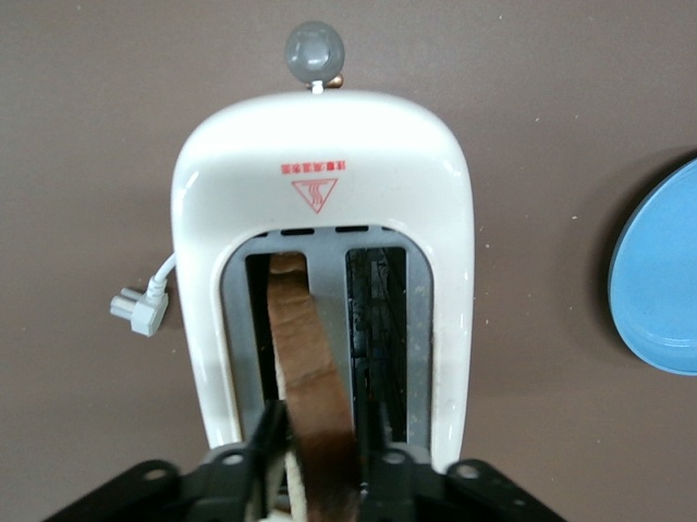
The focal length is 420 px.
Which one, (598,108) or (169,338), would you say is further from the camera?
(169,338)

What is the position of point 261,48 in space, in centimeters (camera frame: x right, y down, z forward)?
(-6.2, -15.0, 28.9)

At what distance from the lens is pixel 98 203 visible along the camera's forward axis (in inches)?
12.53

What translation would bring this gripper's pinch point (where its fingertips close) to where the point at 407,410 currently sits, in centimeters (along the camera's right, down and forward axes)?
(3.7, 0.6, 3.4)

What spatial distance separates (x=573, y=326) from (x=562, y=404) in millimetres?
82

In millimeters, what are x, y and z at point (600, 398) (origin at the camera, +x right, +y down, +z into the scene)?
(235, 126, 396)

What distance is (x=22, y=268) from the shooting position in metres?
0.33

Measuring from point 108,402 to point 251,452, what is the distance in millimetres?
323

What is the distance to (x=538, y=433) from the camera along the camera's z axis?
15.98 inches

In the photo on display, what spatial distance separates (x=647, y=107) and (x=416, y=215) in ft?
0.86

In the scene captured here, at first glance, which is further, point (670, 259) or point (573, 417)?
point (573, 417)

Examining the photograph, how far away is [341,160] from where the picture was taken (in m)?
0.16

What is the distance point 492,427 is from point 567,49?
0.33 m

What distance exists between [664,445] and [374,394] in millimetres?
381

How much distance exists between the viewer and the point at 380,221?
16.5 cm

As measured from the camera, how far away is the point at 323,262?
0.17 meters

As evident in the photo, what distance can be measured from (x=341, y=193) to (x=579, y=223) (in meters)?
0.26

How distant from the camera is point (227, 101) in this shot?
29.9 cm

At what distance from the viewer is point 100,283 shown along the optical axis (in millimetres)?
339

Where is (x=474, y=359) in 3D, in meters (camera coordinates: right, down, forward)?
(0.109, 0.084, 0.376)

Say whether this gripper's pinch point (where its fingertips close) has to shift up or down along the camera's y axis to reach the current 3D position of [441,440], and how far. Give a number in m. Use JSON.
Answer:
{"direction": "down", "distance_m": 0.022}

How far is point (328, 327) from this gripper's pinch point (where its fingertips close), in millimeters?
40

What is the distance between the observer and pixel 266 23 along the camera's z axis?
0.28 metres

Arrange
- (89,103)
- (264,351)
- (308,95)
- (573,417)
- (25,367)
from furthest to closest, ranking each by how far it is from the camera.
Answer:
(573,417)
(25,367)
(89,103)
(264,351)
(308,95)

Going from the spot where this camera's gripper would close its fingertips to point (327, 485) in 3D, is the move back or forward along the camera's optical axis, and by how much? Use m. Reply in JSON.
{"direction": "back", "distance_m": 0.040}

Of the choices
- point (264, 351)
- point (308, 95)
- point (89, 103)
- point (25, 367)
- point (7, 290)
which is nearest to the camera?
point (308, 95)

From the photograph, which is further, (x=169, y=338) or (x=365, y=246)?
(x=169, y=338)
